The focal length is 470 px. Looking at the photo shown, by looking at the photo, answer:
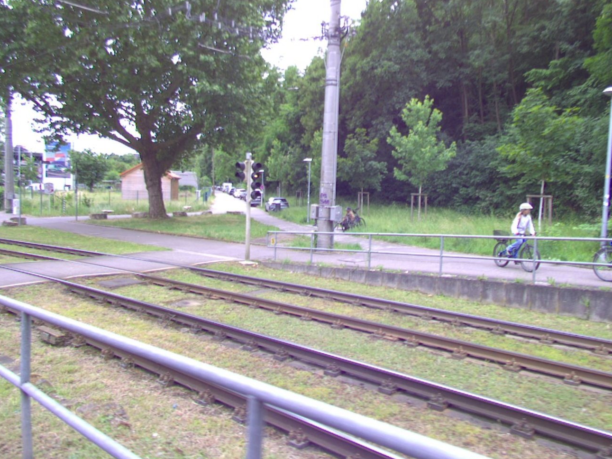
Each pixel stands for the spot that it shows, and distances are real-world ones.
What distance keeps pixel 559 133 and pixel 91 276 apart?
565 inches

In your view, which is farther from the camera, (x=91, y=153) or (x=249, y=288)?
(x=91, y=153)

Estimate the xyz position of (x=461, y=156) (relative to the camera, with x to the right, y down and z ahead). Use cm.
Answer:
(1146, -523, 3422)

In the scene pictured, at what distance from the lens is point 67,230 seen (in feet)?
83.0

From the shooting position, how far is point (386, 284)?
11.2 meters

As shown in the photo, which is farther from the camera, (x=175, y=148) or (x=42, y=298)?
(x=175, y=148)

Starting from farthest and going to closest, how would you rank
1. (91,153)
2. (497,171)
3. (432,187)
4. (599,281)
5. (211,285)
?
(91,153)
(432,187)
(497,171)
(211,285)
(599,281)

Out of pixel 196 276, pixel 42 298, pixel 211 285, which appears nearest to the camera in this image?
pixel 42 298

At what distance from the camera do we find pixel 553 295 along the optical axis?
28.4ft

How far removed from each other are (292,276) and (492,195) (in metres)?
22.5

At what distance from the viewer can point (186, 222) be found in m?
29.3

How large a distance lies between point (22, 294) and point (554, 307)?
10.5 metres

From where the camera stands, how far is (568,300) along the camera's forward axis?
334 inches

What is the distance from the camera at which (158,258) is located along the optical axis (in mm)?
14760

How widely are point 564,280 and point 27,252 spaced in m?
17.0

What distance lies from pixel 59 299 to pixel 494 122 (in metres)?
33.5

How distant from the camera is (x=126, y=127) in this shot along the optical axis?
90.8 feet

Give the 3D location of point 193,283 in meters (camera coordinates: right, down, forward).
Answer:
(-2.73, 1.28, 11.66)

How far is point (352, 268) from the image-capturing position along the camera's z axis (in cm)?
1194

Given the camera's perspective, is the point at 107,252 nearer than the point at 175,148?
Yes

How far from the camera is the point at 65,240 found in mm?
20685

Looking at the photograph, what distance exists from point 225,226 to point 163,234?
12.9ft

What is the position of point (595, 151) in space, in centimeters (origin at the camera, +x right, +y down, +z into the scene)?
(1563, -410, 2486)
